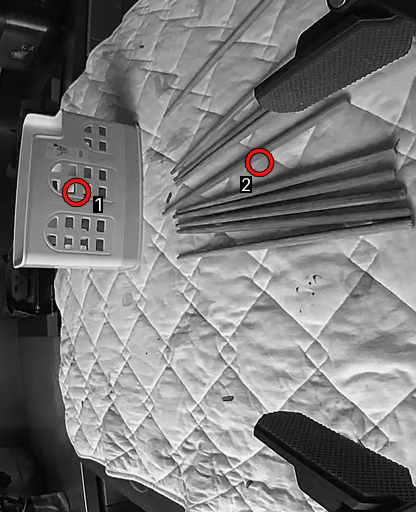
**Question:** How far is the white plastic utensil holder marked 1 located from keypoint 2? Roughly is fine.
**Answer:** 21 cm.

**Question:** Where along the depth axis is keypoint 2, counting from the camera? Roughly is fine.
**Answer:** 31 cm.

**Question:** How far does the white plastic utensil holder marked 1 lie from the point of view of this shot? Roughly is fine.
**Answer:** 40 cm.

